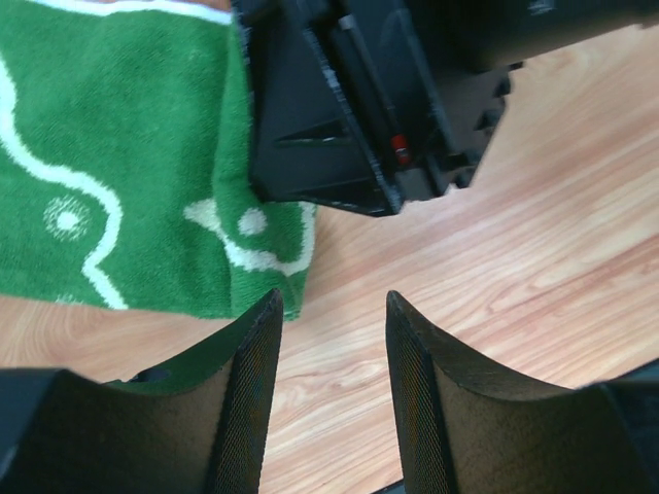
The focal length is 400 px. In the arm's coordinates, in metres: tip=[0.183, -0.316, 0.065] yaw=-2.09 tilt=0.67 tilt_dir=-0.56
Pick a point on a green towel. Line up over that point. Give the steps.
Green towel: at (131, 210)
Spot straight below the gripper: (331, 269)
Gap right in the picture ≈ -0.088 m
Gap up in the picture ≈ 0.031 m
Picture right, in the arm's axes = (cos(yaw), sin(yaw)) = (cos(-2.09), sin(-2.09)) = (-0.496, -0.868)
Picture up, in the arm's axes = (-sin(yaw), cos(yaw)) = (0.868, -0.496)
Move = gap right × picture right + gap up × picture up = -0.088 × (-0.496, -0.868) + 0.031 × (0.868, -0.496) = (0.071, 0.061) m
Target = tip + move = (0.183, -0.316) + (0.071, 0.061) = (0.254, -0.255) m
Length of the move = √(0.071² + 0.061²) = 0.094 m
Lined up before moving (within 0.02 m)? 0.094 ≥ 0.02, so no
